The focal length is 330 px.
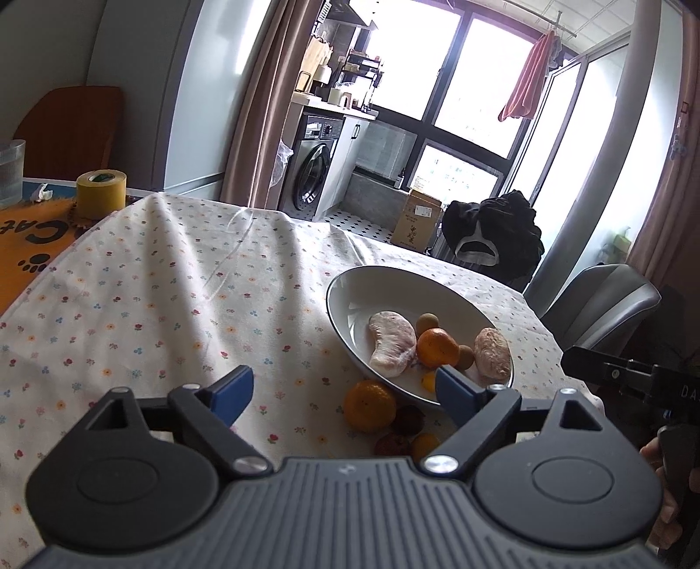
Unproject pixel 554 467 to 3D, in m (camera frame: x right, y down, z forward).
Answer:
(0.044, 0.036, 0.050)

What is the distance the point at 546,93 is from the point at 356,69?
63.70 inches

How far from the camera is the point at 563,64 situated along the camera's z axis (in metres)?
1.52

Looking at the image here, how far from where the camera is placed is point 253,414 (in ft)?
0.71

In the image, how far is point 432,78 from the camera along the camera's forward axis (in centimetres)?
231.9

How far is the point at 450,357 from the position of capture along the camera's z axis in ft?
0.97

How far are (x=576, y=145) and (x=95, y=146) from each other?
2.12m

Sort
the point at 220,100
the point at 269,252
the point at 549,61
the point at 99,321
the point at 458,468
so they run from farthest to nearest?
the point at 549,61 → the point at 220,100 → the point at 269,252 → the point at 99,321 → the point at 458,468

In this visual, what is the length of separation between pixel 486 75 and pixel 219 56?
7.768 feet

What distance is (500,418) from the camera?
0.07 meters

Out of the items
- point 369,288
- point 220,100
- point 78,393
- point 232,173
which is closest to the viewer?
point 78,393

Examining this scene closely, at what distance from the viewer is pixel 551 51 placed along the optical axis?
1397mm

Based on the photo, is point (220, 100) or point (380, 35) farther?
point (380, 35)

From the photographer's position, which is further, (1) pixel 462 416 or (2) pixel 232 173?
(2) pixel 232 173

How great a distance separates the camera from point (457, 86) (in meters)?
2.25

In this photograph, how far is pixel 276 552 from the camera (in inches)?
1.43

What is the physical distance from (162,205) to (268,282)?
0.733 ft

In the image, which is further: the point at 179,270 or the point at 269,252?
the point at 269,252

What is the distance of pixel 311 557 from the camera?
36 millimetres

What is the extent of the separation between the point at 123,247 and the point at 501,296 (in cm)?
59.2

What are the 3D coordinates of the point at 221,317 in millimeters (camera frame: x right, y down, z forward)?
(-114, 23, 284)

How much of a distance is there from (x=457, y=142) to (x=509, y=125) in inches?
19.96

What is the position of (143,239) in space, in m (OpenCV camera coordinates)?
(-0.246, -0.064, 0.340)
